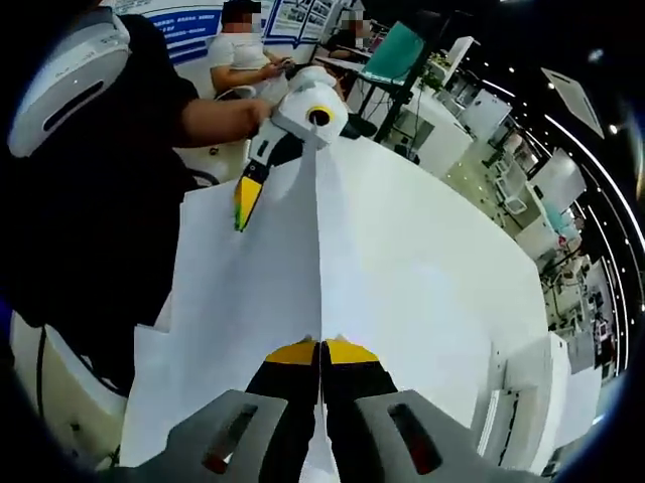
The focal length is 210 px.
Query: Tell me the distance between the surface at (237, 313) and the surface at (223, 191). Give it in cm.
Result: 18 cm.
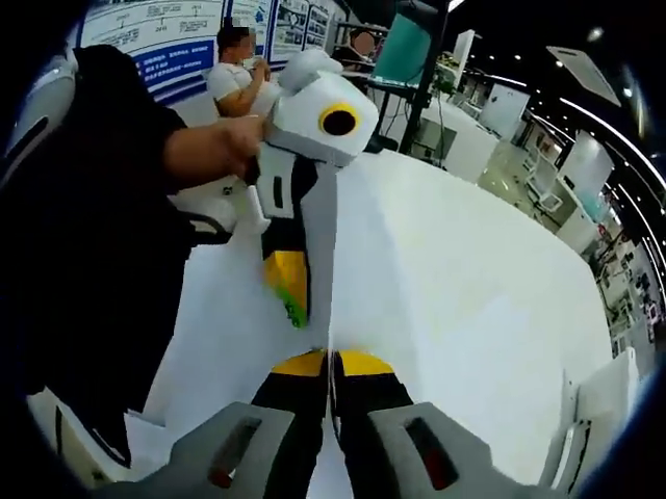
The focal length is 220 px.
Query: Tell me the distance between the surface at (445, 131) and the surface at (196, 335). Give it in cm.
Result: 201 cm.
